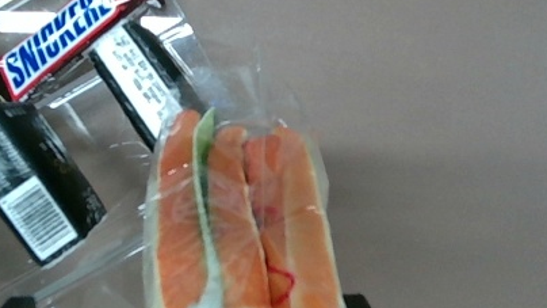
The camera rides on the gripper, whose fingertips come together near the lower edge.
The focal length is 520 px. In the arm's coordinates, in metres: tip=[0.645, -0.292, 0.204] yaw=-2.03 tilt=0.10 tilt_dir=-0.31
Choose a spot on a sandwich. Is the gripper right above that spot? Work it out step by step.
Sandwich: pixel (244, 296)
Going straight down, the gripper lands at: (192, 301)
Offset right in the image ≈ 0.016 m
Offset up in the image ≈ 0.013 m
Image right, in the arm's axes = (cos(yaw), sin(yaw)) = (cos(-2.03), sin(-2.03)) = (-0.443, -0.896)
Image up, in the arm's axes = (-sin(yaw), cos(yaw)) = (0.896, -0.443)
Move = offset right · image right + offset up · image up = 0.016 · (-0.443, -0.896) + 0.013 · (0.896, -0.443) = (0.005, -0.020) m
Goal = tip + move = (0.645, -0.292) + (0.005, -0.020) = (0.650, -0.312) m
Distance to move = √(0.005² + (-0.020)²) = 0.021 m
Lined up (within 0.02 m)? 0.021 ≥ 0.02, so no
